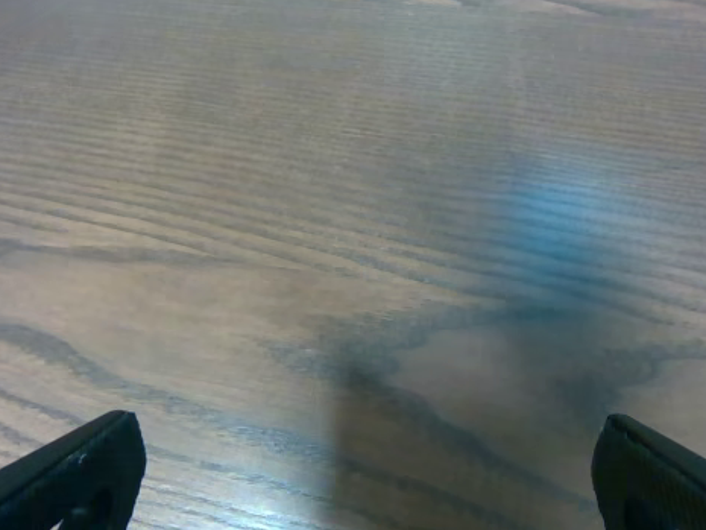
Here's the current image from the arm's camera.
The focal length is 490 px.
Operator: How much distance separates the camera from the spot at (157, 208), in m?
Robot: Roughly 0.24 m
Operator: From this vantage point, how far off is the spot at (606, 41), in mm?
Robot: Roughly 260 mm
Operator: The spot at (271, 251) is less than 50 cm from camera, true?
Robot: Yes
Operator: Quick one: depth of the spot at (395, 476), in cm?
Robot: Roughly 18 cm
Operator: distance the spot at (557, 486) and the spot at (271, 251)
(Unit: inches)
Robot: Roughly 6 in
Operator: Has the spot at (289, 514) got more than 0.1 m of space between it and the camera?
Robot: Yes
